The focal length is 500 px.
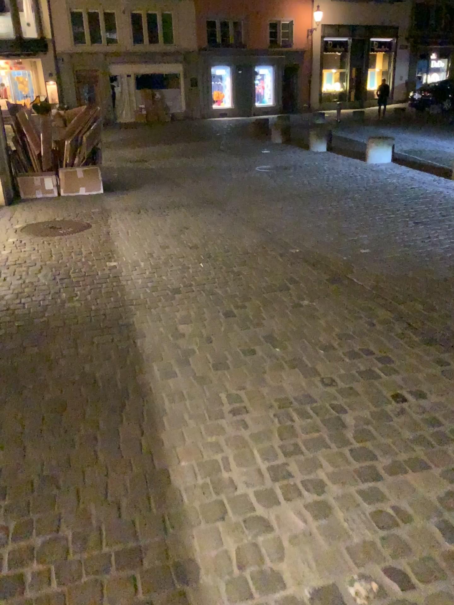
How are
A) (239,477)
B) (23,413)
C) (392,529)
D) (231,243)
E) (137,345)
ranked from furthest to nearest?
(231,243)
(137,345)
(23,413)
(239,477)
(392,529)

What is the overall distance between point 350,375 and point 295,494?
892 mm

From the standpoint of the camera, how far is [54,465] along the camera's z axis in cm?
195

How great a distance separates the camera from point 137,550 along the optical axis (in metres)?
1.58

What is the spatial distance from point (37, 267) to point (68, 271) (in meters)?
0.34

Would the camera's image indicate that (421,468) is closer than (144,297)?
Yes

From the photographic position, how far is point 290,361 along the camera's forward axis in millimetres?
2695

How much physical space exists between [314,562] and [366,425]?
29.9 inches

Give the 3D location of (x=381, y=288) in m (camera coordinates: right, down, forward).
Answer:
(1.13, -0.05, 3.65)

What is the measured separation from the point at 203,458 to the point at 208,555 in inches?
17.8

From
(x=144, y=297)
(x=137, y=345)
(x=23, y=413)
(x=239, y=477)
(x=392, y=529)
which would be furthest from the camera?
(x=144, y=297)

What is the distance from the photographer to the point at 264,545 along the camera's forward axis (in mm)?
1593

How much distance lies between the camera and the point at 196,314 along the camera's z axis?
328 centimetres

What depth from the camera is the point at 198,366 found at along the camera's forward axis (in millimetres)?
2672

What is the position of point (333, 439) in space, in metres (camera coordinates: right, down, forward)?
(0.44, 0.59, 2.07)

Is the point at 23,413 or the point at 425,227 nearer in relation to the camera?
the point at 23,413

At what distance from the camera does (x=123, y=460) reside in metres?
1.97

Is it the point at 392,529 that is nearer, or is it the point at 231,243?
the point at 392,529

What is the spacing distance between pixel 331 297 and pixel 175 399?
1577 millimetres

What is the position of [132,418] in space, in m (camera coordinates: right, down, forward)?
(-0.42, 0.55, 2.23)

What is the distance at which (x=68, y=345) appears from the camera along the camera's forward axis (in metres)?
2.90

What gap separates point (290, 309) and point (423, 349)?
0.89 meters

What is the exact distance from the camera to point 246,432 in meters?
2.13
